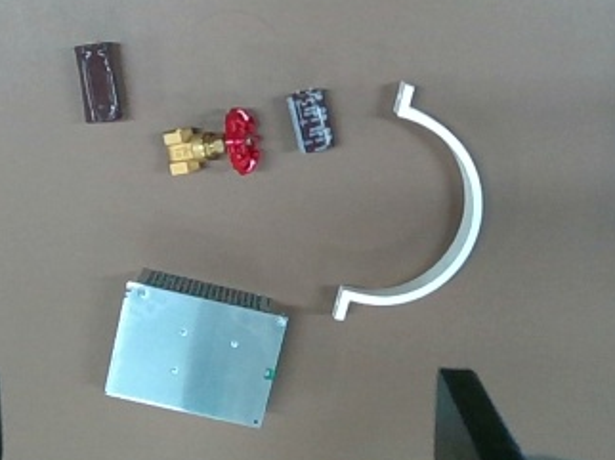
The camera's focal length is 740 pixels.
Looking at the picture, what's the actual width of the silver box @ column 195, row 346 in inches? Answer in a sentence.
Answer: The silver box @ column 195, row 346 has a width of 5.0 in.
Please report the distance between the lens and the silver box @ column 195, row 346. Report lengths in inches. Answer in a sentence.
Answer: The scene depth at the silver box @ column 195, row 346 is 23.1 in.
